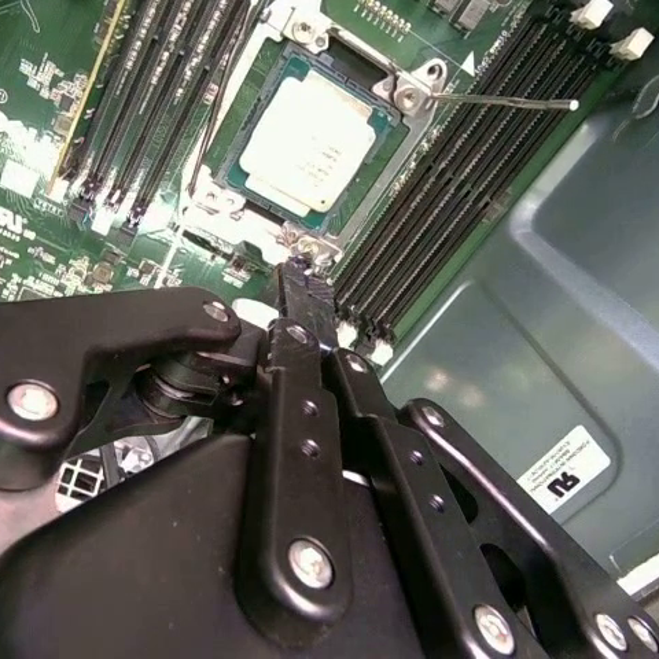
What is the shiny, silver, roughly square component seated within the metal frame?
A computer processor (CPU)
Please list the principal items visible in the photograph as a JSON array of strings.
["robotic gripper", "circuit board", "processor", "processor socket", "memory slots", "metal lever", "grey metal panel", "white label"]
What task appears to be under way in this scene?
Working on a computer's processor socket
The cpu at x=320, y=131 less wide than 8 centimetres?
yes
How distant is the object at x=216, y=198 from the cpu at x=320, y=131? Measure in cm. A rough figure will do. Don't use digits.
five centimetres
